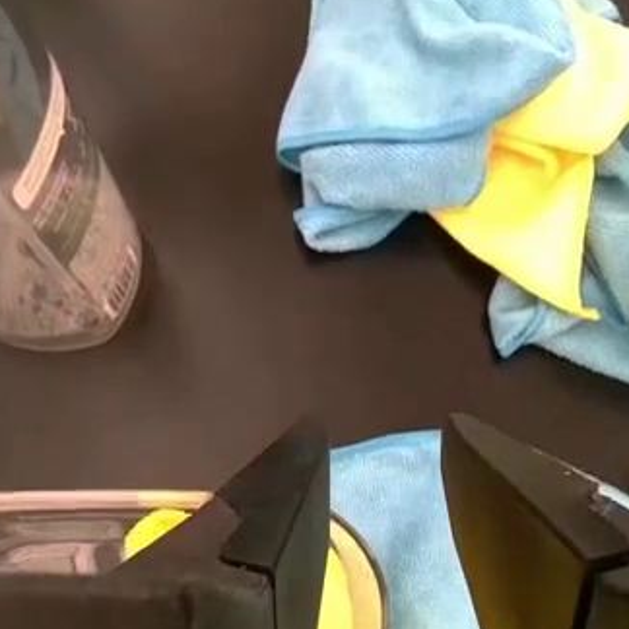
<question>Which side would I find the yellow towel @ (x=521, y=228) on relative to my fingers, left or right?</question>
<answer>right</answer>
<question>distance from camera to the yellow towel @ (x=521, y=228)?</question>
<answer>That's 28.0 centimeters.</answer>
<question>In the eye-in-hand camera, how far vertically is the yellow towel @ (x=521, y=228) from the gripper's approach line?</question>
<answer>That's 0.8 centimeters up, gripper frame.</answer>
